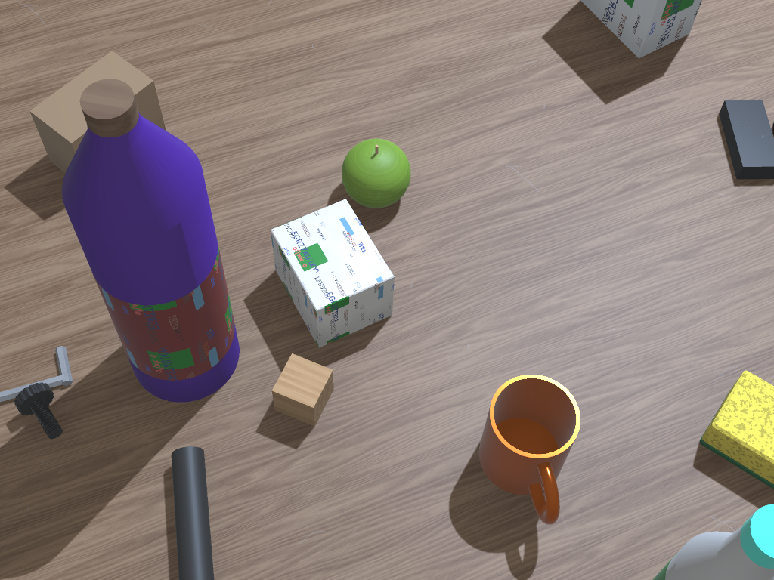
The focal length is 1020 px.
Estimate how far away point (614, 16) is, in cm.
102.9
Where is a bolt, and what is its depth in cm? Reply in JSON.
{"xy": [38, 406], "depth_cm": 79.3}
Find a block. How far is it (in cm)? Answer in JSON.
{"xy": [748, 138], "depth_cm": 95.1}
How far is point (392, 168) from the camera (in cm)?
88.1
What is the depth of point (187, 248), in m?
0.654
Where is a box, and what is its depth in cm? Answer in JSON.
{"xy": [332, 272], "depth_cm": 81.2}
